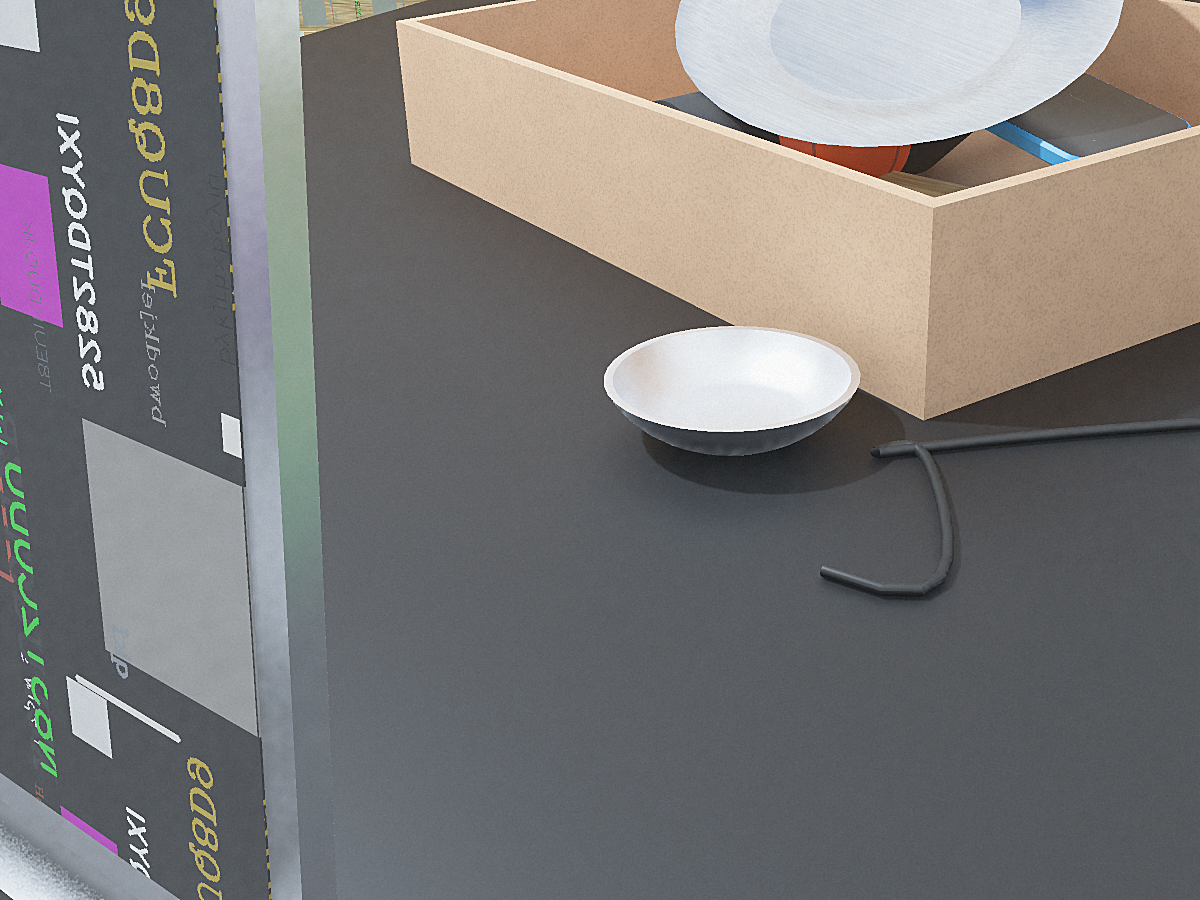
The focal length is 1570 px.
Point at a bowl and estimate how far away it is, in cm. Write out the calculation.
Position in the image: (732, 387)
Edges: (606, 391), (855, 391)
Size in pixels = 855 - 606 = 249 px
Physical size ≈ 8.1 cm
Distance = focal length · physical size / size in pixels = 1570 · 8.1 / 249 = 51.1 cm
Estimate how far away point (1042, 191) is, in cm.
52.1
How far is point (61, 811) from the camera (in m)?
0.34
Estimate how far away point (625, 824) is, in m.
0.35
